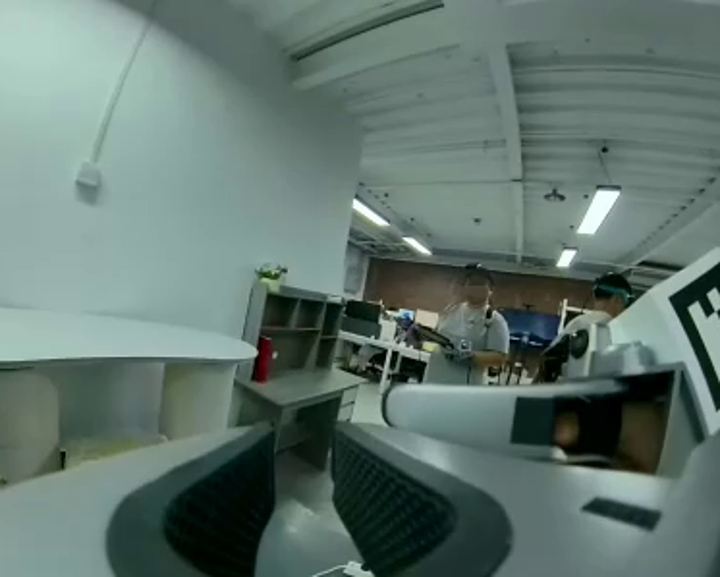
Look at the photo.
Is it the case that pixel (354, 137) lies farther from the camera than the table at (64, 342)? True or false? True.
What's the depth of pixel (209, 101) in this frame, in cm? 127.0 cm.
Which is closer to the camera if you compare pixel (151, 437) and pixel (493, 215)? Pixel (151, 437).
